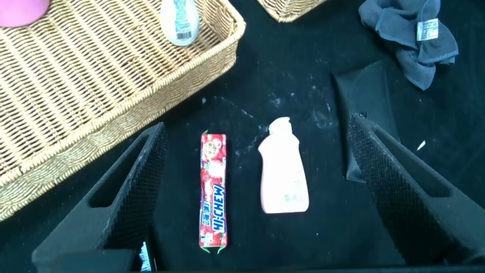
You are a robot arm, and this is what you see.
width check, the pink bottle vs 0.81 in: is it wider
Answer:
yes
What depth does the camera see the pink bottle at? No need to be exact.
Answer:
11 in
What is the true 3D distance from the Hi-Chew candy stick located at column 214, row 189 to the pink bottle located at column 283, row 176? No need to be exact.
Answer:
3 in
Okay, and how long is the pink bottle? No need to be exact.
Answer:
5 in
